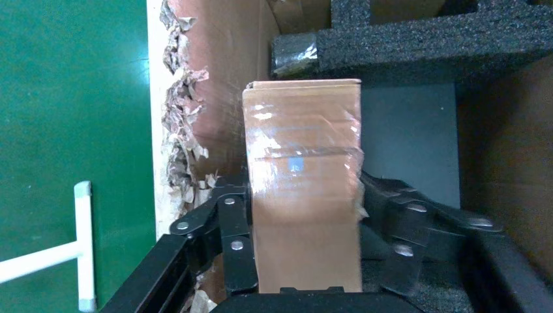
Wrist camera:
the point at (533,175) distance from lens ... 0.297 m
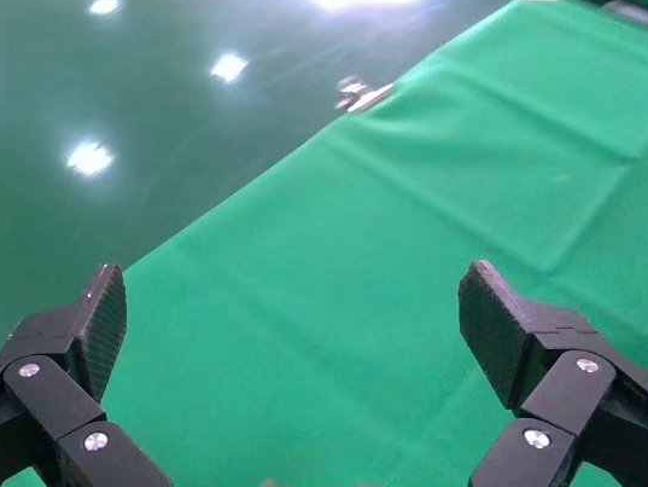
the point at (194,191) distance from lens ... 0.625 m
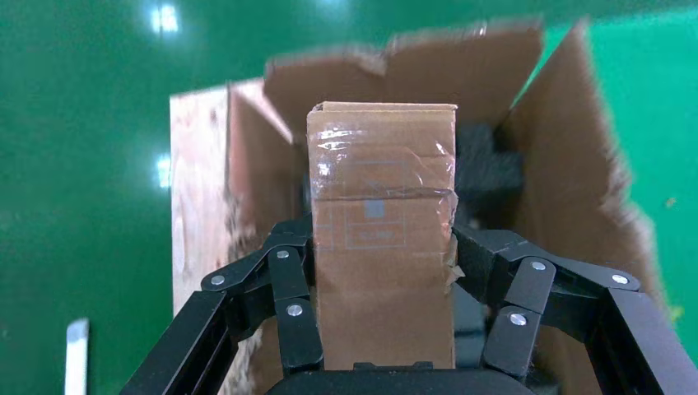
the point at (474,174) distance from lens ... 0.410 m
